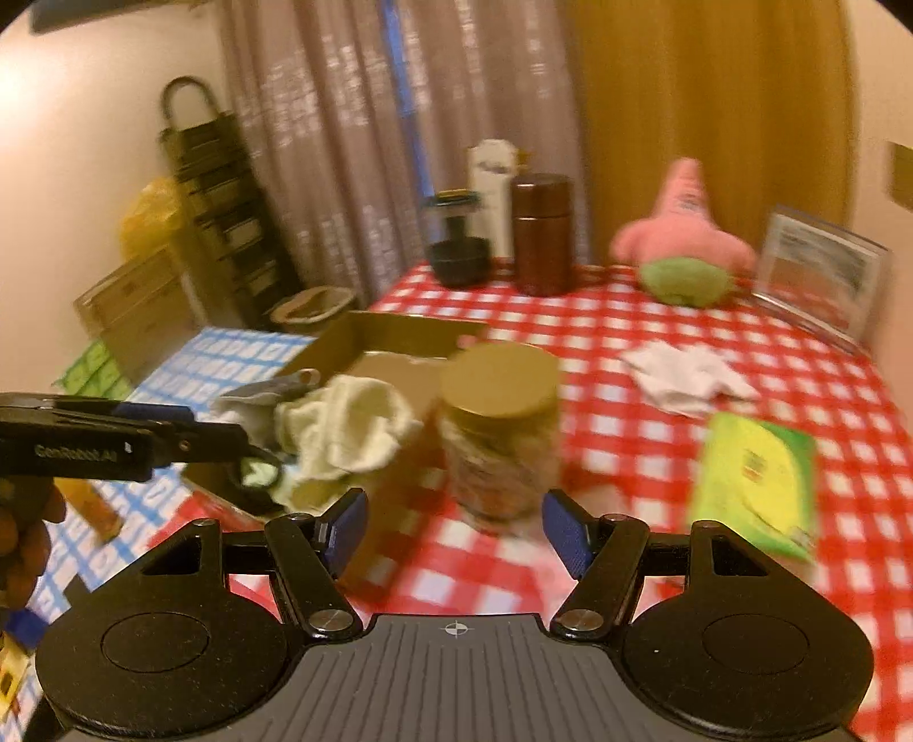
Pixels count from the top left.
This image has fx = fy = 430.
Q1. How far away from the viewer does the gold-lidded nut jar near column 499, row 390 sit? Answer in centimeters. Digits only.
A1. 28.6

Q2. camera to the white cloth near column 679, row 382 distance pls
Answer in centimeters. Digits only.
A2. 43.4

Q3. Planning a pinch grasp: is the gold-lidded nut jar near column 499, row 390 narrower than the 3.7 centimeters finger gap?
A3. no

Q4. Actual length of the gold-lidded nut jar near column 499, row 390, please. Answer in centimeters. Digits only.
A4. 14.9

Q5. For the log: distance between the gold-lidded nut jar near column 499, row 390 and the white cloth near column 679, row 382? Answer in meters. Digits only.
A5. 0.270

